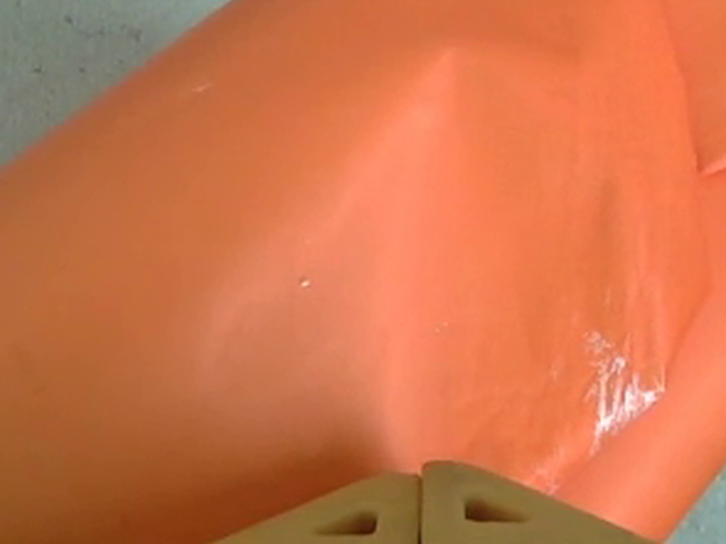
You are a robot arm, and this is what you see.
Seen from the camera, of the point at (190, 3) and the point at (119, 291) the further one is the point at (190, 3).
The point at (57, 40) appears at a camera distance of 236 mm.
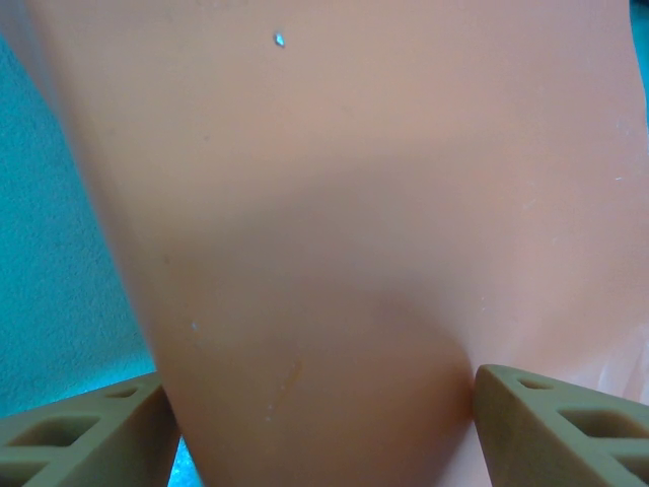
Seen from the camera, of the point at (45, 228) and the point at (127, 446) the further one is the point at (45, 228).
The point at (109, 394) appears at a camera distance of 79 mm.
